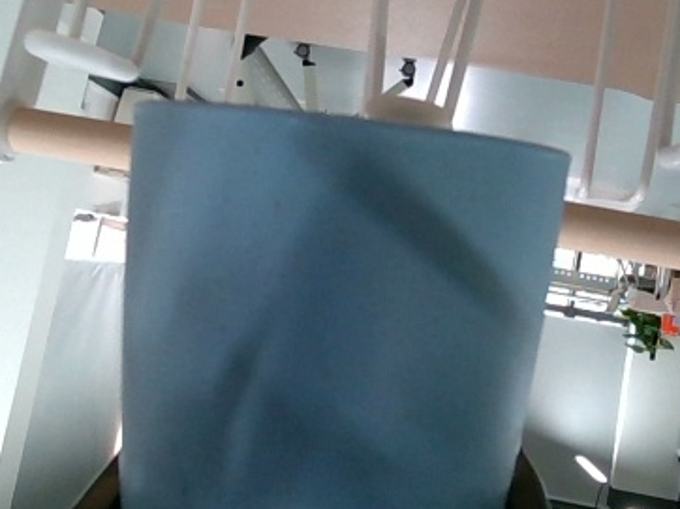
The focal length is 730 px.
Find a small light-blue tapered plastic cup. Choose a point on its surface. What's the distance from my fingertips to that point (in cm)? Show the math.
Where the fingertips would meet: pixel (324, 467), depth ≈ 16.4 cm
Small light-blue tapered plastic cup: pixel (337, 277), depth ≈ 9.6 cm
Ahead = object depth - fingertip depth = 9.6 - 16.4 = -6.8 cm
Right of the fingertips ≈ 0.6 cm
Down from the fingertips ≈ -5.1 cm
Distance = sqrt(ahead^2 + right^2 + down^2) = sqrt((-6.8)^2 + 0.6^2 + (-5.1)^2) = 8.5 cm
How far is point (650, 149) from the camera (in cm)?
21.2
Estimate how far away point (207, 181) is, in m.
0.103
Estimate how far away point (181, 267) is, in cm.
10.5
